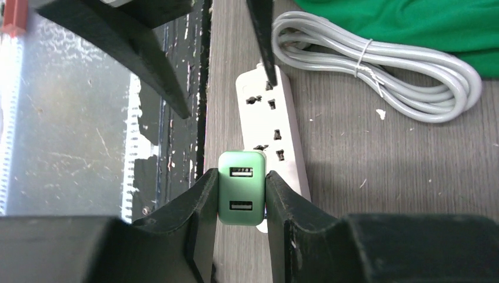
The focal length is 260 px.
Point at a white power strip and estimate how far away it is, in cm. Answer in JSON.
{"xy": [269, 125], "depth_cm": 24.2}
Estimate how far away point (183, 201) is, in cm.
9.5
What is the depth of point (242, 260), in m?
0.273
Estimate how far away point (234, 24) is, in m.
0.307
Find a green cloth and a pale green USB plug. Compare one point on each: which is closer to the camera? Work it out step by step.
Green cloth: pixel (448, 26), depth ≈ 17.6 cm
Pale green USB plug: pixel (241, 164), depth ≈ 13.4 cm
Comparison: 13.4 < 17.6
Closer to the camera: pale green USB plug
